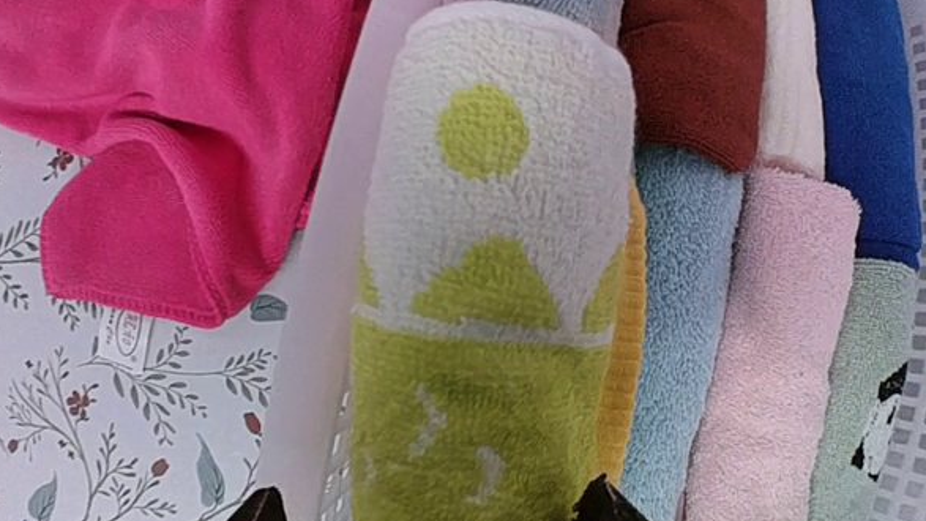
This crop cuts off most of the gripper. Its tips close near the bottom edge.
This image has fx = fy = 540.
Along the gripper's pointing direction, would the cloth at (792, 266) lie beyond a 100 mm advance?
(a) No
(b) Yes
(a)

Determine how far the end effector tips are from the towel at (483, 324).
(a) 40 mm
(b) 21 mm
(a)

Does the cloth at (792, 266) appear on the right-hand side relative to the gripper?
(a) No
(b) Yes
(b)

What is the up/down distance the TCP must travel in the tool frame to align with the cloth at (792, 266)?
11 mm up

